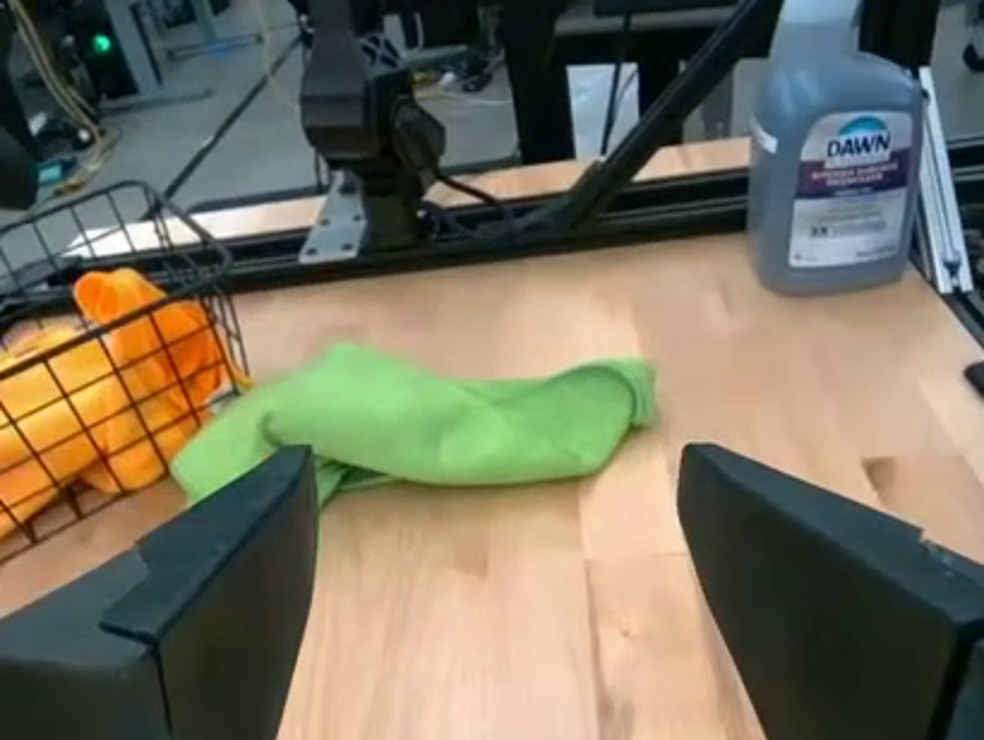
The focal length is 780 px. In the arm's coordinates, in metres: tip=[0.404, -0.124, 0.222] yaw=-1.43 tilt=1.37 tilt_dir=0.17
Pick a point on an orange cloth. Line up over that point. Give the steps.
Orange cloth: at (73, 421)
Where the gripper would land: below the picture
Gap right in the picture ~ -0.234 m
Gap up in the picture ~ 0.268 m
Picture right, in the arm's axes = (cos(yaw), sin(yaw)) = (cos(-1.43), sin(-1.43)) = (0.140, -0.990)
Picture up, in the arm's axes = (-sin(yaw), cos(yaw)) = (0.990, 0.140)
Move = gap right * picture right + gap up * picture up = -0.234 * (0.140, -0.990) + 0.268 * (0.990, 0.140) = (0.233, 0.269) m
Goal = tip + move = (0.404, -0.124) + (0.233, 0.269) = (0.637, 0.145) m
Length of the move = sqrt(0.233**2 + 0.269**2) = 0.356 m
Lined up already (within 0.02 m)? 0.356 >= 0.02, so no
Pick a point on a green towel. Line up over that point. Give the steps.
Green towel: at (399, 424)
Where the gripper would land: below the picture
Gap right in the picture ~ -0.052 m
Gap up in the picture ~ 0.265 m
Picture right, in the arm's axes = (cos(yaw), sin(yaw)) = (cos(-1.43), sin(-1.43)) = (0.140, -0.990)
Picture up, in the arm's axes = (-sin(yaw), cos(yaw)) = (0.990, 0.140)
Move = gap right * picture right + gap up * picture up = -0.052 * (0.140, -0.990) + 0.265 * (0.990, 0.140) = (0.255, 0.089) m
Goal = tip + move = (0.404, -0.124) + (0.255, 0.089) = (0.659, -0.035) m
Length of the move = sqrt(0.255**2 + 0.089**2) = 0.270 m
Lined up already (within 0.02 m)? 0.270 >= 0.02, so no
